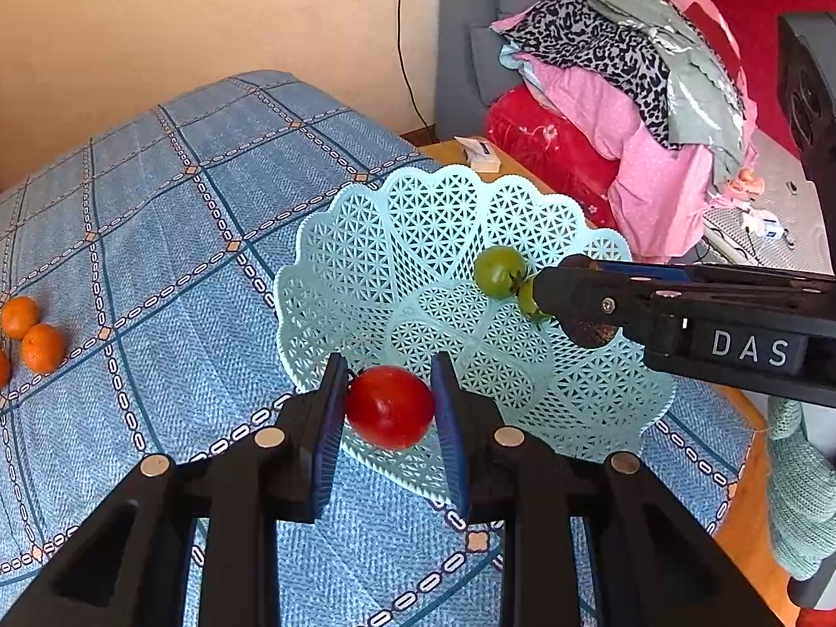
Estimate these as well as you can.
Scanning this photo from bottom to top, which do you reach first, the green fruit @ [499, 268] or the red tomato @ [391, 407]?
The red tomato
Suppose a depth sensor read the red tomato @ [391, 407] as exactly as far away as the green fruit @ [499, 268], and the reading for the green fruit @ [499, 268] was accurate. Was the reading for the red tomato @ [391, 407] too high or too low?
Too high
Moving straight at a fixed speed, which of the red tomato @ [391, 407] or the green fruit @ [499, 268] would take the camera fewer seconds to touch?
The red tomato
